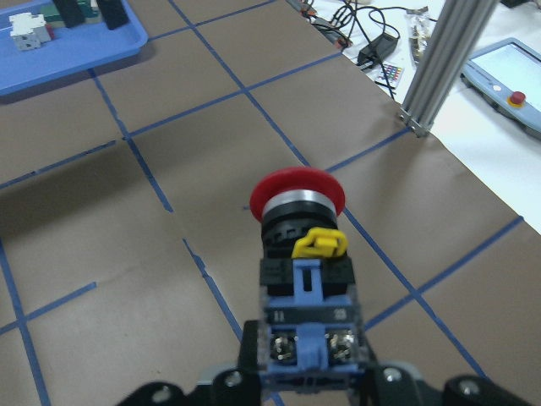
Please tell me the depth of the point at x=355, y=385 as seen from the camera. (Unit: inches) 4.5 inches
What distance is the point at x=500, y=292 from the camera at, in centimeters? 55.9 centimeters
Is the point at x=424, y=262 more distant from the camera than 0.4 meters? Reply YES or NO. YES
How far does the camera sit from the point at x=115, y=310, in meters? 0.530 meters
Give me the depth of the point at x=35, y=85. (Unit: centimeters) 75.3 centimeters
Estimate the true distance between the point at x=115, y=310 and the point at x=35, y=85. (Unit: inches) 19.6 inches
